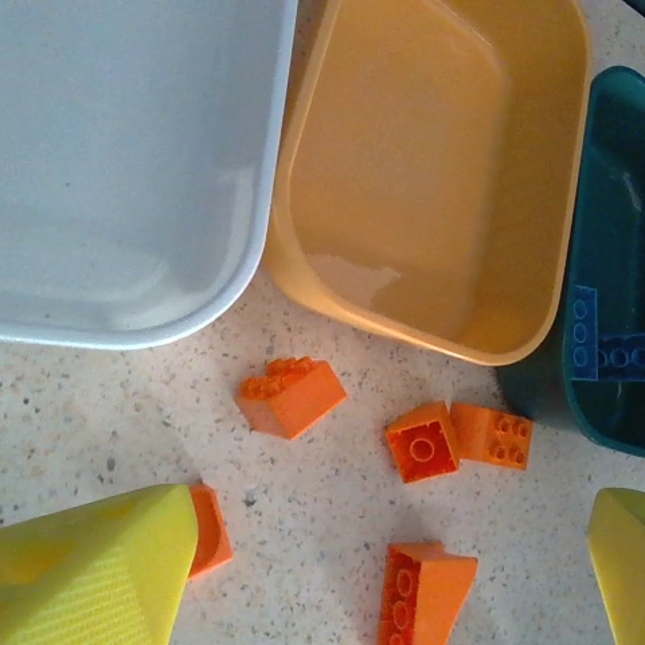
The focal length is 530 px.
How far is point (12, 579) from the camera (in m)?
0.07
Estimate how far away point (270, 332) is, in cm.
26.1
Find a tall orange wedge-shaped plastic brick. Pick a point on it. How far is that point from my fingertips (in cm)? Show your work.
Where the fingertips would meet: pixel (391, 513), depth: about 9.3 cm
Tall orange wedge-shaped plastic brick: pixel (427, 581), depth: about 26.1 cm
Ahead = object depth - fingertip depth = 26.1 - 9.3 = 16.8 cm
Right of the fingertips: about 2.1 cm
Down from the fingertips: about 9.6 cm
Distance = sqrt(ahead^2 + right^2 + down^2) = sqrt(16.8^2 + 2.1^2 + 9.6^2) = 19.5 cm
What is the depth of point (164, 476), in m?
0.23
